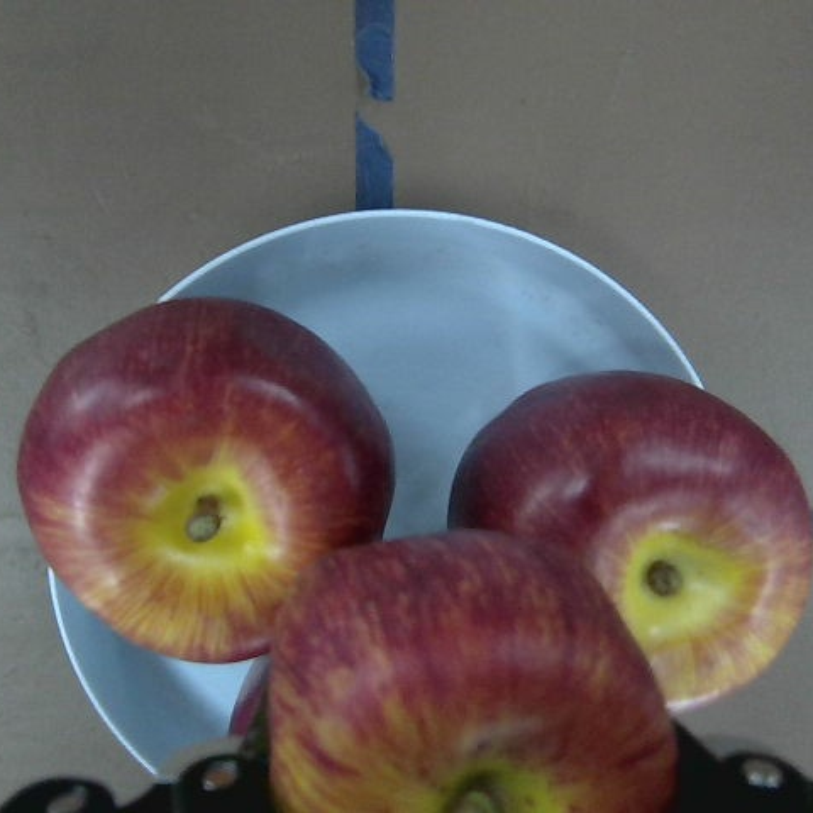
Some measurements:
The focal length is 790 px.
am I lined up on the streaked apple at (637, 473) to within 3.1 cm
no

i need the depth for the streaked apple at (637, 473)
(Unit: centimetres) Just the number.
16.0

